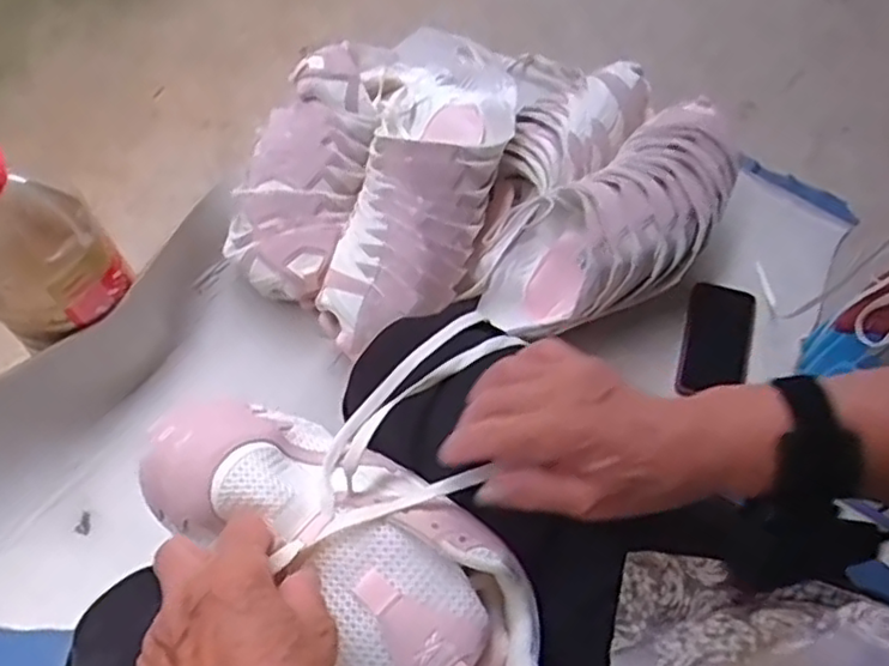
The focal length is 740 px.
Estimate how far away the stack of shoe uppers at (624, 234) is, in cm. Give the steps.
Opposite edges: (489, 320), (734, 152)
Actual size ~ 37.7 cm
Size in pixels = sqrt((734 - 489)**2 + (320 - 152)**2) = 297 px
Distance = focal length * actual size / size in pixels = 740 * 37.7 / 297 = 93.9 cm
